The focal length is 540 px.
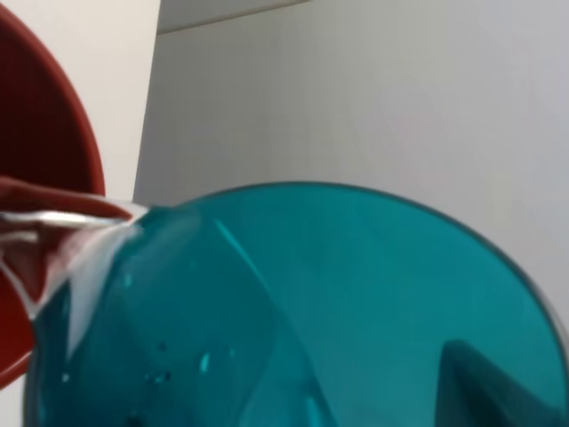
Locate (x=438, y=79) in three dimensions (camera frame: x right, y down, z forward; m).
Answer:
(0.098, -0.087, 0.352)

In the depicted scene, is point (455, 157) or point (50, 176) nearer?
point (50, 176)

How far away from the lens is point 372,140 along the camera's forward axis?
365 mm

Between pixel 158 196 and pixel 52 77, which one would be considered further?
pixel 158 196

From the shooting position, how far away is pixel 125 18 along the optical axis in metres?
0.267

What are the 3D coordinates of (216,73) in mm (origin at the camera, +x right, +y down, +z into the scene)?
(-53, -108, 416)

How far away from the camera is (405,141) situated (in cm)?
35.7

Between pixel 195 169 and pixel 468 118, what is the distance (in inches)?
7.87

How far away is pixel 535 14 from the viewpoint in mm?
334

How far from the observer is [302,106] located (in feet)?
1.269

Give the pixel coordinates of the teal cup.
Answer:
(293, 312)

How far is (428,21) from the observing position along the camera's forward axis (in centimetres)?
35.7

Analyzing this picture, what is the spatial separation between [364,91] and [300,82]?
0.049 meters

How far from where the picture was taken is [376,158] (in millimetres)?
363

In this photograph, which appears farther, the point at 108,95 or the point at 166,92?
the point at 166,92

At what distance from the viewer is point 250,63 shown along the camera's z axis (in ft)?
1.330

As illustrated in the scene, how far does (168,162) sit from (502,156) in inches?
9.55

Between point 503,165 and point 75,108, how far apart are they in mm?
267
